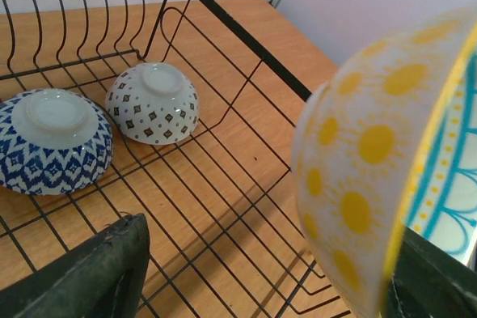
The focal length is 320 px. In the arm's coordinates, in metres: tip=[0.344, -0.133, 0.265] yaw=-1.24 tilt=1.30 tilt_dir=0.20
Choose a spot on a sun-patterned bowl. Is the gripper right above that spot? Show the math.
Sun-patterned bowl: pixel (401, 142)
Going straight down, the gripper lands: below the picture
Gap right in the picture ≈ 0.011 m
Gap up in the picture ≈ 0.002 m
Picture right, in the arm's axes = (cos(yaw), sin(yaw)) = (cos(-1.24), sin(-1.24)) = (0.325, -0.946)
Picture up, in the arm's axes = (-sin(yaw), cos(yaw)) = (0.946, 0.325)
Move = gap right × picture right + gap up × picture up = 0.011 × (0.325, -0.946) + 0.002 × (0.946, 0.325) = (0.005, -0.010) m
Target = tip + move = (0.344, -0.133) + (0.005, -0.010) = (0.349, -0.143) m
Length of the move = √(0.005² + (-0.010)²) = 0.011 m
Lined up (within 0.02 m)? 0.011 < 0.02, so yes
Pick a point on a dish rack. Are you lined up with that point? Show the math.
Dish rack: pixel (211, 192)
Going straight down, the gripper lands: below the picture
Gap right in the picture ≈ 0.054 m
Gap up in the picture ≈ 0.181 m
Picture right, in the arm's axes = (cos(yaw), sin(yaw)) = (cos(-1.24), sin(-1.24)) = (0.325, -0.946)
Picture up, in the arm's axes = (-sin(yaw), cos(yaw)) = (0.946, 0.325)
Move = gap right × picture right + gap up × picture up = 0.054 × (0.325, -0.946) + 0.181 × (0.946, 0.325) = (0.189, 0.008) m
Target = tip + move = (0.344, -0.133) + (0.189, 0.008) = (0.533, -0.125) m
Length of the move = √(0.189² + 0.008²) = 0.189 m
Lined up (within 0.02 m)? 0.189 ≥ 0.02, so no
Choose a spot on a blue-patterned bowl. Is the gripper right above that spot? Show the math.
Blue-patterned bowl: pixel (56, 137)
Going straight down, the gripper lands: below the picture
Gap right in the picture ≈ -0.112 m
Gap up in the picture ≈ 0.143 m
Picture right, in the arm's axes = (cos(yaw), sin(yaw)) = (cos(-1.24), sin(-1.24)) = (0.325, -0.946)
Picture up, in the arm's axes = (-sin(yaw), cos(yaw)) = (0.946, 0.325)
Move = gap right × picture right + gap up × picture up = -0.112 × (0.325, -0.946) + 0.143 × (0.946, 0.325) = (0.099, 0.152) m
Target = tip + move = (0.344, -0.133) + (0.099, 0.152) = (0.443, 0.019) m
Length of the move = √(0.099² + 0.152²) = 0.181 m
Lined up (within 0.02 m)? 0.181 ≥ 0.02, so no
